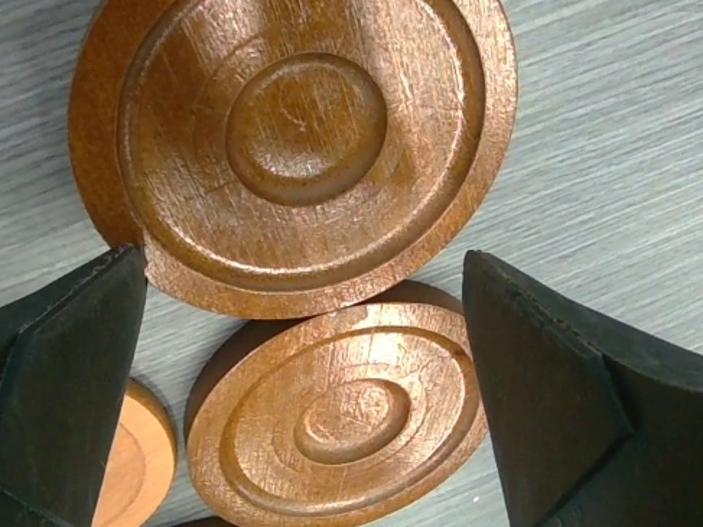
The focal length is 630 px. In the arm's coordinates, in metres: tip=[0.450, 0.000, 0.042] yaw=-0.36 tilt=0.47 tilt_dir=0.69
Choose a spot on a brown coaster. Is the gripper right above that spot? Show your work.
Brown coaster: pixel (292, 100)
Spot straight below the gripper: (287, 227)
Error right in the image ≈ 0.002 m
Error up in the image ≈ 0.034 m
Image right, in the arm's axes = (cos(yaw), sin(yaw)) = (cos(-0.36), sin(-0.36)) = (0.936, -0.352)
Image up, in the arm's axes = (-sin(yaw), cos(yaw)) = (0.352, 0.936)
Move = error right · image right + error up · image up = 0.002 · (0.936, -0.352) + 0.034 · (0.352, 0.936) = (0.014, 0.031) m
Goal = tip + move = (0.450, 0.000) + (0.014, 0.031) = (0.464, 0.031) m
Length of the move = √(0.014² + 0.031²) = 0.034 m
Lined up (within 0.02 m)? 0.034 ≥ 0.02, so no
